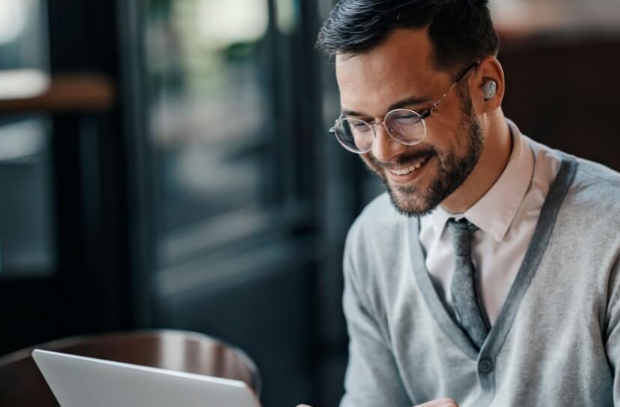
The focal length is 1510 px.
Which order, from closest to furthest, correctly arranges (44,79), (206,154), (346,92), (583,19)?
1. (346,92)
2. (44,79)
3. (206,154)
4. (583,19)

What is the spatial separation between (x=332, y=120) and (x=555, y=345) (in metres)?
3.48

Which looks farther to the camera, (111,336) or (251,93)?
(251,93)

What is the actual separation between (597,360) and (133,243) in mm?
2430

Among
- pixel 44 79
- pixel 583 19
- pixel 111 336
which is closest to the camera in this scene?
pixel 111 336

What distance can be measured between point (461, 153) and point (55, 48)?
7.88 feet

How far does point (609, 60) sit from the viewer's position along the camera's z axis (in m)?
4.29

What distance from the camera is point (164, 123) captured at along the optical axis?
14.0ft

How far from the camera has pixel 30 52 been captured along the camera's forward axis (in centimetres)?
422

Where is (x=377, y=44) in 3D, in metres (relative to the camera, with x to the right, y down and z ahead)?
(0.07, -0.17, 1.61)

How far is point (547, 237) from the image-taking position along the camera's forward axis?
164 cm

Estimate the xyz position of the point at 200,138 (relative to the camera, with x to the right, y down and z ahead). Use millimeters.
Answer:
(-322, -191, 4456)

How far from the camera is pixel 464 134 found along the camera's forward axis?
1.66 m

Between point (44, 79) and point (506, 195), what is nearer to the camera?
point (506, 195)

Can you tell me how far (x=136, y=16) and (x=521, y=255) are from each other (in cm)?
241

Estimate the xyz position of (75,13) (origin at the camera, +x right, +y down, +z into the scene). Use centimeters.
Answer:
(-60, -48, 389)

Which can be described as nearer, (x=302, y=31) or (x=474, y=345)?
(x=474, y=345)

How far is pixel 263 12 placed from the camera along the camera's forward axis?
4.55 meters

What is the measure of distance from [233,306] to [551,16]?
462 cm

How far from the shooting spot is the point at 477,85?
5.48 feet

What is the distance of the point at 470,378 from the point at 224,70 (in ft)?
9.60

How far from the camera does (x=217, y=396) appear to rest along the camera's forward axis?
51.5 inches

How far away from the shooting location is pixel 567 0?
976cm
